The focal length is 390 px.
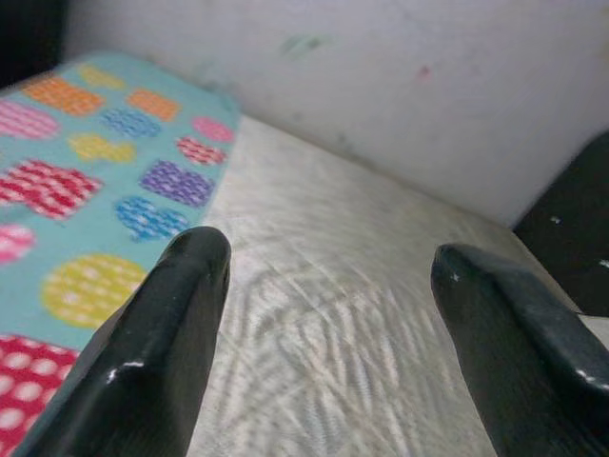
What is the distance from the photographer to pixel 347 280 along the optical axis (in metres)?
0.79

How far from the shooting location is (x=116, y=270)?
21.58 inches

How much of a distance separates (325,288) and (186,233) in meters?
0.65

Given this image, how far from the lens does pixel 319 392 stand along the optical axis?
537 mm

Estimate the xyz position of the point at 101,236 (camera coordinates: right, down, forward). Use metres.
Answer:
(-0.319, 0.011, 0.586)

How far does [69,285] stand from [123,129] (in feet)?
1.57

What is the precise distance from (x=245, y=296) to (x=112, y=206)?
276 millimetres

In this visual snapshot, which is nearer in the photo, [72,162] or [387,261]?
[72,162]

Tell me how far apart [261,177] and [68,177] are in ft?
1.43

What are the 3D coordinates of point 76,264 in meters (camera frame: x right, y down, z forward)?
(-0.321, 0.048, 0.526)

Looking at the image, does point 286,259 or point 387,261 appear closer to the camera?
point 286,259

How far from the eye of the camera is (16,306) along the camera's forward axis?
44.5cm

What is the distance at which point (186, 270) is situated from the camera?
0.244 ft

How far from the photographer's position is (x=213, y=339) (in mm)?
89

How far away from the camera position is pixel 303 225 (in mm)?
881

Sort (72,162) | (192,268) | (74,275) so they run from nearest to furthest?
(192,268) < (74,275) < (72,162)

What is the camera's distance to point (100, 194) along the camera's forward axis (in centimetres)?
65.9

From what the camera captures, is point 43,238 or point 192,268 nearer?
point 192,268

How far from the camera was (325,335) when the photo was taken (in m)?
0.63

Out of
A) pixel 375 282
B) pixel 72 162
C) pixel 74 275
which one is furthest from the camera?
pixel 375 282

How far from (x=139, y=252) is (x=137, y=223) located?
72mm

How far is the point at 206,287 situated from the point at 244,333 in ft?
1.68

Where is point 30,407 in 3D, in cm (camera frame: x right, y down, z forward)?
(-27.3, 17.4, 37.5)
